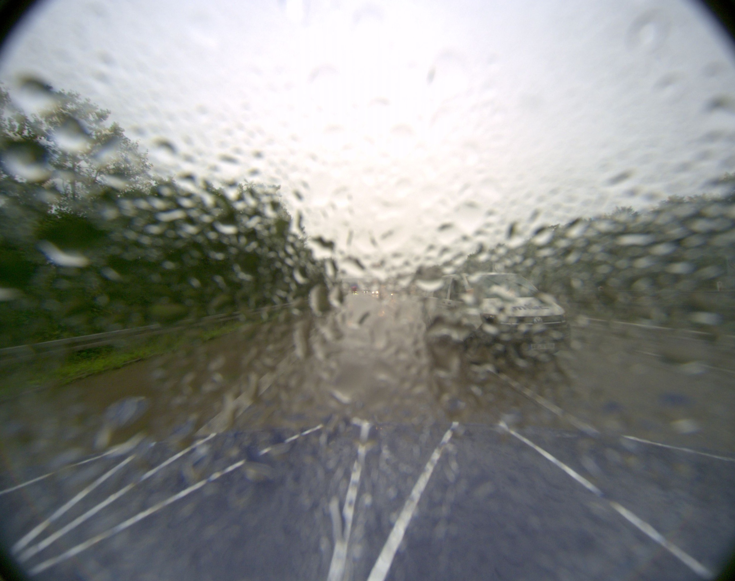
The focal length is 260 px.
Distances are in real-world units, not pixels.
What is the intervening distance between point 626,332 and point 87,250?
58.5ft

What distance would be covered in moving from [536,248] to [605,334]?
5868 cm

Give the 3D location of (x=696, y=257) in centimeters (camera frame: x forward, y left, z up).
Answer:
(3046, -3859, 427)

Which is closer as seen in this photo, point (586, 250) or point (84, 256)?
point (84, 256)

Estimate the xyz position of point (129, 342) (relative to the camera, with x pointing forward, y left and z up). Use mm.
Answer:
(6690, 6206, -1263)

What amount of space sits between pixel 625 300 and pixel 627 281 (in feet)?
113

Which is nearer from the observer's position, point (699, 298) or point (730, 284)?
point (699, 298)

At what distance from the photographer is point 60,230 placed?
8.71m

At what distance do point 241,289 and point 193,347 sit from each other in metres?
12.5

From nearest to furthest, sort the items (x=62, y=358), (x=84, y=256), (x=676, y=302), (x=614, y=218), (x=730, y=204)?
(x=62, y=358) < (x=84, y=256) < (x=676, y=302) < (x=730, y=204) < (x=614, y=218)

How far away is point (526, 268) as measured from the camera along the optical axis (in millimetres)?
58895

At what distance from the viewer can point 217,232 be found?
49.6 feet

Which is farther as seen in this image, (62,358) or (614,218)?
(614,218)

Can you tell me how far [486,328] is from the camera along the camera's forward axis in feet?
20.4

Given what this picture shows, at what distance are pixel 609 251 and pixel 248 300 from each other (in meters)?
52.0

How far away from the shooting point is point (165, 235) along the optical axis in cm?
1253

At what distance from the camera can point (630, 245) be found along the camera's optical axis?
3650 centimetres

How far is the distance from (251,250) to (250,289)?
3.36 meters

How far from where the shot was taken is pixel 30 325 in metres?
7.35

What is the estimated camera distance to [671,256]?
30.1 meters

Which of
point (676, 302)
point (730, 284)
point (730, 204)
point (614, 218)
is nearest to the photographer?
point (676, 302)

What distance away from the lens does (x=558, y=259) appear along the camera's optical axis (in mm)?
52764

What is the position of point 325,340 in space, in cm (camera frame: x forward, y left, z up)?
(880, 148, -161)
